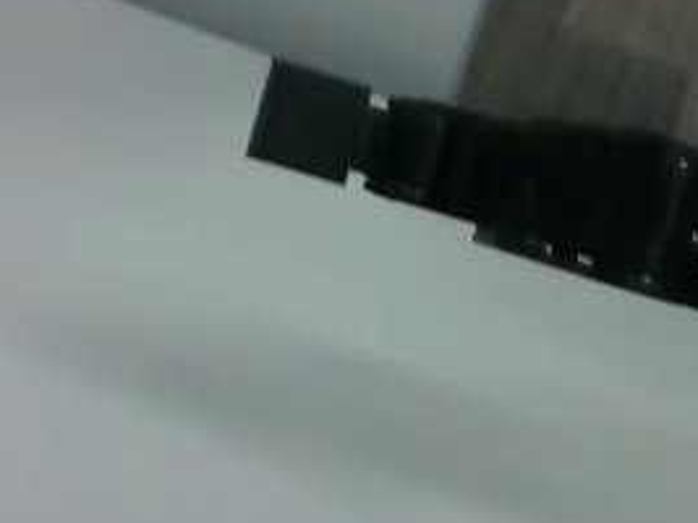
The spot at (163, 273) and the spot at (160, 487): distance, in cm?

10.0 centimeters.

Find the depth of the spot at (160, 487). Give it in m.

0.421 meters.

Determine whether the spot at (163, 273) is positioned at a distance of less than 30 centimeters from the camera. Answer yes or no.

No.

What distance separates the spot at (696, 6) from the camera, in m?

2.533 meters.

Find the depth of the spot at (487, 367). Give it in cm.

50.4 centimeters.

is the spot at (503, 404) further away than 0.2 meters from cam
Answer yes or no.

Yes.

